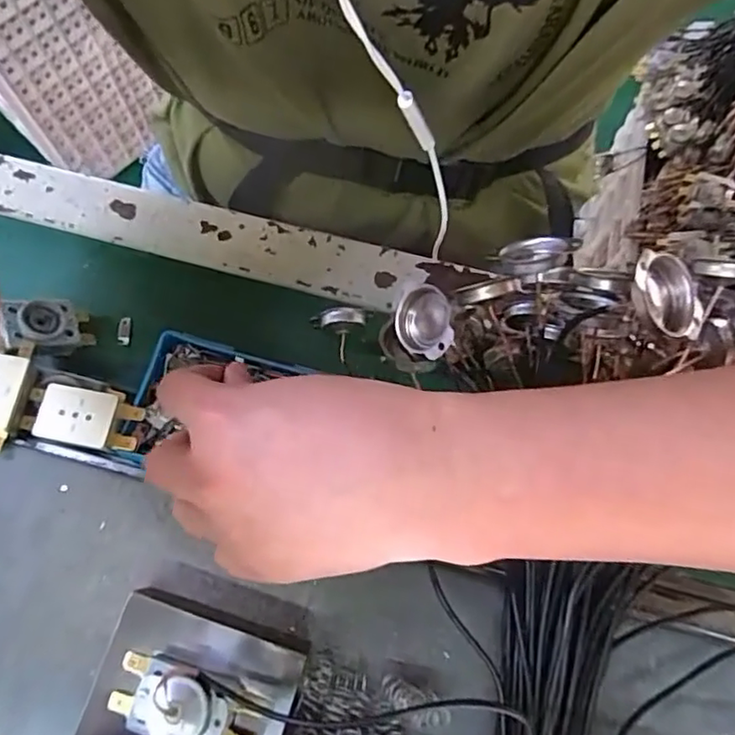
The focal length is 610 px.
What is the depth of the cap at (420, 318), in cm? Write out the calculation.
Edge pixels: (425, 284), (425, 360)
True size ≈ 3.1 cm
Size in pixels = 360 - 284 = 76 px
Depth = focal length × true size / size in pixels = 610 × 3.1 / 76 = 24.9 cm
